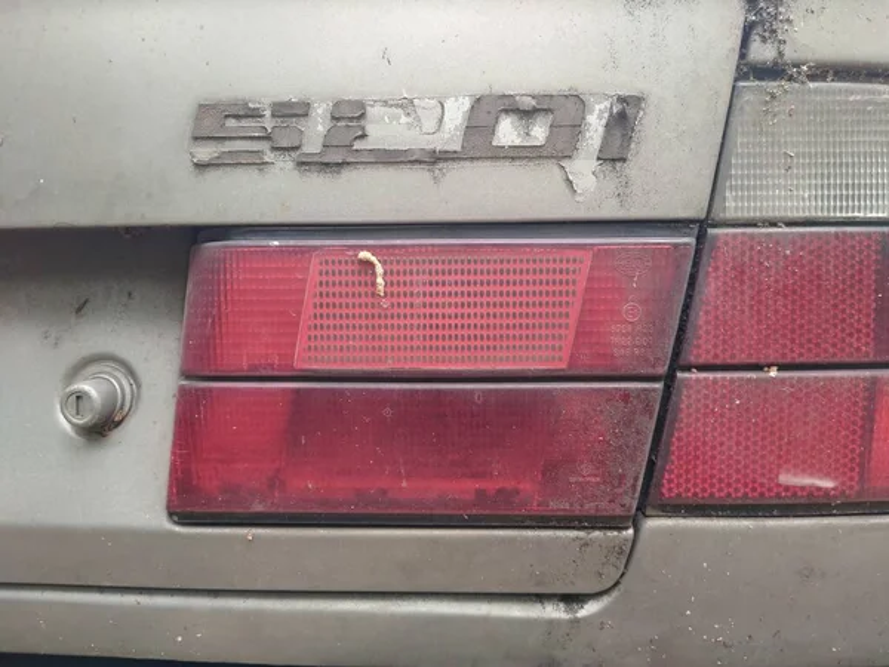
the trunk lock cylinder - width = 3.2 cm.
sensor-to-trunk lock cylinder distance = 43.5 cm.
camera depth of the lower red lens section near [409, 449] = 43.2 cm.
